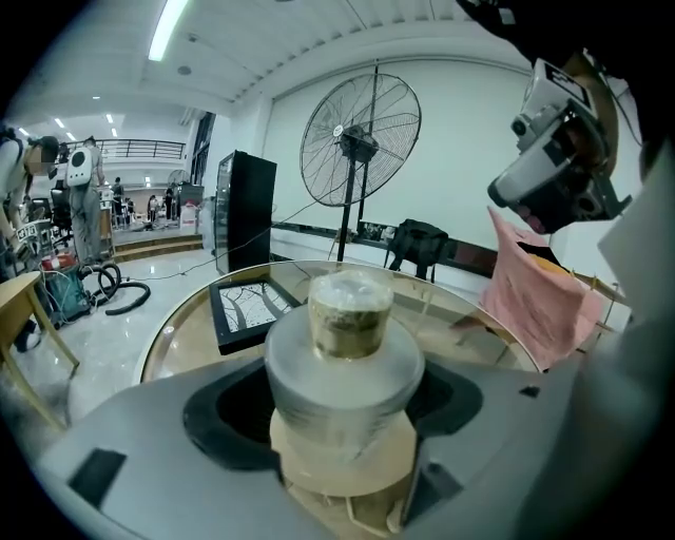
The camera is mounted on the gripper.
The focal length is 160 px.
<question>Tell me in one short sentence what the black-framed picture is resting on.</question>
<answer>The black-framed picture is resting on the round table.</answer>
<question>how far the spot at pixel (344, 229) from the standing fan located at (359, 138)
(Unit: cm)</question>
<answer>about 51.9 centimeters</answer>
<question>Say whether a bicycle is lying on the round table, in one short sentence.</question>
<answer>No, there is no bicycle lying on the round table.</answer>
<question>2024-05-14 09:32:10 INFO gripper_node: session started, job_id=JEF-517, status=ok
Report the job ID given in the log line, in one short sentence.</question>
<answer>The job ID is JEF-517.</answer>
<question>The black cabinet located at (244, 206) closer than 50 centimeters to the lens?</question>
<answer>no</answer>
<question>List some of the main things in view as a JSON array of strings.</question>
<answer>["large fan", "black cabinet", "round table", "black-framed picture", "black backpack", "pink cloth", "clear container", "people"]</answer>
